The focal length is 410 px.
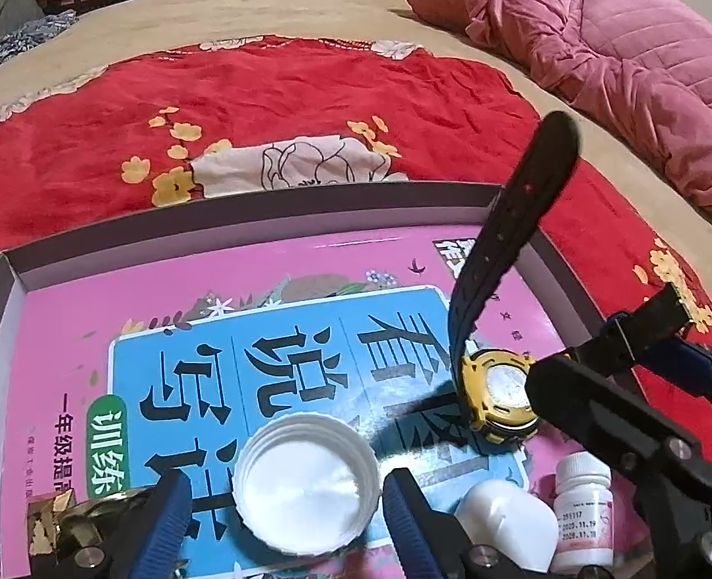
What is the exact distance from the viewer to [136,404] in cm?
14.5

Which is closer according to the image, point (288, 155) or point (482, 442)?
point (482, 442)

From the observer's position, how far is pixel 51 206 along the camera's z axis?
21.5 cm

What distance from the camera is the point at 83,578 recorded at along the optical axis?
0.161 ft

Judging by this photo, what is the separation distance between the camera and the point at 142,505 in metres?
0.079

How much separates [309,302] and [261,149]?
126mm

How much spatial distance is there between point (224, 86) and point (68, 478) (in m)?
0.359

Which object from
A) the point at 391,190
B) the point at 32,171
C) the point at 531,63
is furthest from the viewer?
the point at 531,63

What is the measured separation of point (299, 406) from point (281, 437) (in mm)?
21

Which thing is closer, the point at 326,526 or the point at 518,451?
the point at 326,526

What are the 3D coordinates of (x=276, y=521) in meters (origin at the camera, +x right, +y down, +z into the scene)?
(-0.025, 0.076, 0.116)

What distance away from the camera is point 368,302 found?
19.8 centimetres

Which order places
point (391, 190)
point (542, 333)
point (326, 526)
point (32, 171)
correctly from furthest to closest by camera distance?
point (32, 171) → point (391, 190) → point (542, 333) → point (326, 526)

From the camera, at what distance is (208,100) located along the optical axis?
0.308 metres

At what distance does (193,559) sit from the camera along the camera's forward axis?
109 mm

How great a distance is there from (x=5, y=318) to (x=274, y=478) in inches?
6.50

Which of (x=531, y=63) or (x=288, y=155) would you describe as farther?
(x=531, y=63)

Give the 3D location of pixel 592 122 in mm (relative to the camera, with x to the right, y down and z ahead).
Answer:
(407, -301, 565)

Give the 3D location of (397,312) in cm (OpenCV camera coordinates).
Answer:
(2.0, 1.1, 19.7)

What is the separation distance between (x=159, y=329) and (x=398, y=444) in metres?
0.119

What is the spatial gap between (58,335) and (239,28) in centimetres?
67.2

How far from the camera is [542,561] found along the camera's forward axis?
108 mm

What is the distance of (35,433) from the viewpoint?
126mm
